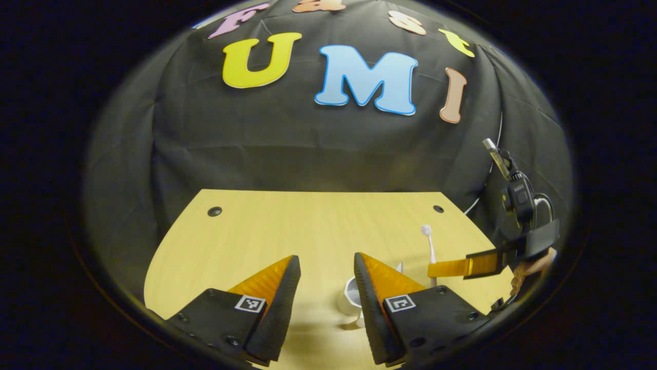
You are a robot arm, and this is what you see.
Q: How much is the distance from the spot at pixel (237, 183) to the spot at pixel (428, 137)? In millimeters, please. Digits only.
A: 974
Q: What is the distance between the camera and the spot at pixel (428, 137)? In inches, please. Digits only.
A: 26.1
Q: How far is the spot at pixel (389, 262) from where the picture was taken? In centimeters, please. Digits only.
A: 37.3
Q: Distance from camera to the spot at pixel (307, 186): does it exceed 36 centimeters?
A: Yes
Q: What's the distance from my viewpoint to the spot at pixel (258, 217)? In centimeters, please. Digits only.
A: 50.0
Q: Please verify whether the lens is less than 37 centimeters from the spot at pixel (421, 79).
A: No
